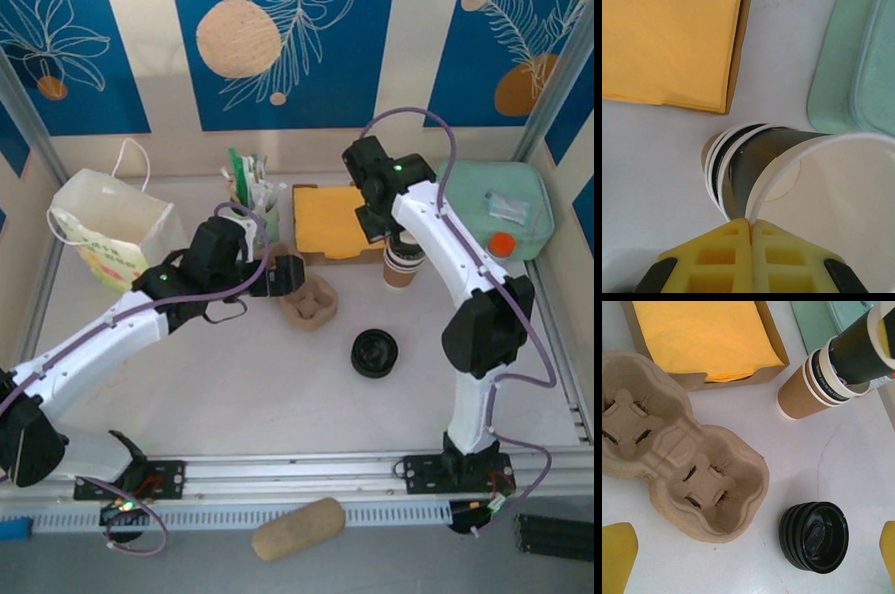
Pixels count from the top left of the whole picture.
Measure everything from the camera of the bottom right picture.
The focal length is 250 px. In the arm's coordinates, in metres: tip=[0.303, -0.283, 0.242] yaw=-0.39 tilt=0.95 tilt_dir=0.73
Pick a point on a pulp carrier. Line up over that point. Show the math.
Pulp carrier: at (666, 450)
Going straight down, the gripper lands at: (654, 538)
Gap right in the image ≈ -0.013 m (measured in the arm's xy plane; from this camera angle, the point appears right of the landing spot)
Gap up in the image ≈ 0.075 m
Image right, in the arm's axes = (cos(yaw), sin(yaw)) = (cos(-0.39), sin(-0.39)) = (0.925, -0.380)
Image up, in the arm's axes = (-sin(yaw), cos(yaw)) = (0.380, 0.925)
Move = gap right · image right + gap up · image up = -0.013 · (0.925, -0.380) + 0.075 · (0.380, 0.925) = (0.016, 0.074) m
New position = tip + move = (0.303, -0.283) + (0.016, 0.074) = (0.319, -0.209) m
Length of the move = √(0.016² + 0.074²) = 0.076 m
Lined up before the move (within 0.02 m)? 0.076 ≥ 0.02, so no
